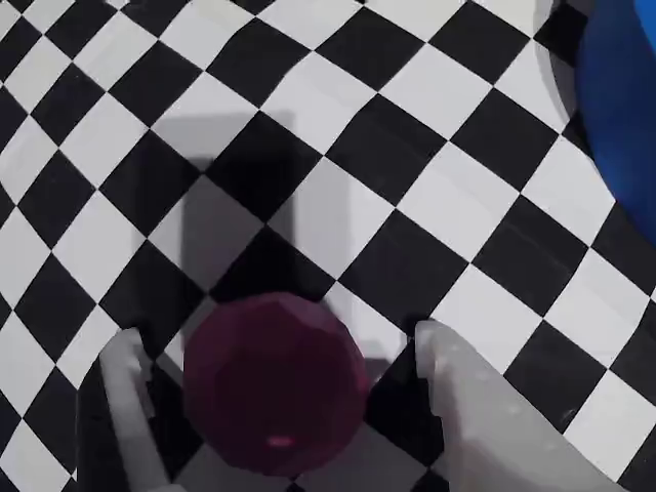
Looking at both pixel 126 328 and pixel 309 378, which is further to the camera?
pixel 126 328

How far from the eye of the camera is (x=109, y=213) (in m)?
0.124

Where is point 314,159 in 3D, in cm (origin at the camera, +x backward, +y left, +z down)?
(-12.6, 1.2, -1.9)

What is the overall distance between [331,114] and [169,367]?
0.069 metres

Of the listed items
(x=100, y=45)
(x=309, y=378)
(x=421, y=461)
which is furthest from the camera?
(x=100, y=45)

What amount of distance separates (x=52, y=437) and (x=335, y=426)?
0.078 metres

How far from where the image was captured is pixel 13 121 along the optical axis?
0.430ft

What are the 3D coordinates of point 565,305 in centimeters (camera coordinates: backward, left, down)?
(-11.6, -4.3, 1.4)

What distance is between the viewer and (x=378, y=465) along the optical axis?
0.110 meters

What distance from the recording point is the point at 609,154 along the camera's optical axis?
0.383ft

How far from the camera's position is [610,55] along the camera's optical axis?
0.346 feet

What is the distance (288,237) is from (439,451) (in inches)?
2.22

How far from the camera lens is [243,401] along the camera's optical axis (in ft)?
0.277

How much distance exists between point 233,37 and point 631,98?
9.9 cm

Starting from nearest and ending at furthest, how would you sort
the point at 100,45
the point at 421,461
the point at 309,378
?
1. the point at 309,378
2. the point at 421,461
3. the point at 100,45

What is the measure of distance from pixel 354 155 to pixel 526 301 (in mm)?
50

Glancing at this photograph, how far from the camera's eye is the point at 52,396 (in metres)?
0.113

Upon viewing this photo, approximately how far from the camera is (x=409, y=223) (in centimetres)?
12.2

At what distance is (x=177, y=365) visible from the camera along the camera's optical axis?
11.5 centimetres

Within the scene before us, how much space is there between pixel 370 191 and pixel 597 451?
79 mm

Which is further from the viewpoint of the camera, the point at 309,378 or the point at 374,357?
the point at 374,357

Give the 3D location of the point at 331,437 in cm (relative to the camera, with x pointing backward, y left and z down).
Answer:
(-8.9, 0.6, 3.3)

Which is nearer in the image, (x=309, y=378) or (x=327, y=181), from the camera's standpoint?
(x=309, y=378)
